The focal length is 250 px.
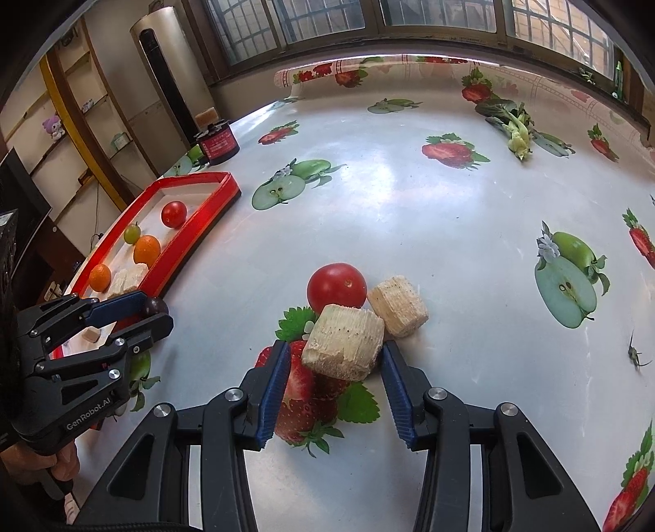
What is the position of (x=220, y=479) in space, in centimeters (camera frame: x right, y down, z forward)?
(-2.7, 4.6, 4.1)

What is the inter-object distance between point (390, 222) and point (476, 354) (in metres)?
0.111

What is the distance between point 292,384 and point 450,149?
269mm

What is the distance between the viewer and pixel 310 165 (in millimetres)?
257

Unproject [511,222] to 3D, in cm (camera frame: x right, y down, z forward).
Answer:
(13.7, -4.6, 15.7)

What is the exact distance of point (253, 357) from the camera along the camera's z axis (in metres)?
0.142

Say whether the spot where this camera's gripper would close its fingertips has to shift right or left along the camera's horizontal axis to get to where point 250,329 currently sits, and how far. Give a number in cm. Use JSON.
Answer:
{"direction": "left", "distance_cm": 5.5}

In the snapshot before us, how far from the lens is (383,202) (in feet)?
0.638

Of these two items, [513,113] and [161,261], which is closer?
[161,261]

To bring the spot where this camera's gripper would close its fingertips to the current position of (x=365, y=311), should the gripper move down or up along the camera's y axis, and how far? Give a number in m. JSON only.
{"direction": "up", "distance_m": 0.023}

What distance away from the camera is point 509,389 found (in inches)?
3.88

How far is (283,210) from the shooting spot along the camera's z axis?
21.7cm

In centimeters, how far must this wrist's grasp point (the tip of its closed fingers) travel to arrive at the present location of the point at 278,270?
7.7

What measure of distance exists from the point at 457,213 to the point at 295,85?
1.679ft

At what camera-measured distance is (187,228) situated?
197mm

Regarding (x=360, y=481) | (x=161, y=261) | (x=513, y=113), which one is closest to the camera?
(x=360, y=481)

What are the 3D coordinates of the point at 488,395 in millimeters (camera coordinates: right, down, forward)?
(79, 58, 101)

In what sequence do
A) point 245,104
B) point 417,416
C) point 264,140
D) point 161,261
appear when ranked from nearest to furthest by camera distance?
point 417,416 → point 161,261 → point 264,140 → point 245,104

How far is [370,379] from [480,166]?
8.81 inches

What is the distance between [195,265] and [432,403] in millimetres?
213

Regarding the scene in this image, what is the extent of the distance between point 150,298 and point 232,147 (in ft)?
0.926

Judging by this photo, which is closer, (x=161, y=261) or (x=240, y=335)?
(x=240, y=335)

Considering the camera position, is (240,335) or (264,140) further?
(264,140)

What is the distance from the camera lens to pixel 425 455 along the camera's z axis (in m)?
0.093

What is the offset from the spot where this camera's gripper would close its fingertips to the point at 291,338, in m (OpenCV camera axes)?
(-0.026, -0.003, 0.015)

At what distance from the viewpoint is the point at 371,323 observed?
4.40 inches

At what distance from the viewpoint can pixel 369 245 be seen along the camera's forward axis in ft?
0.563
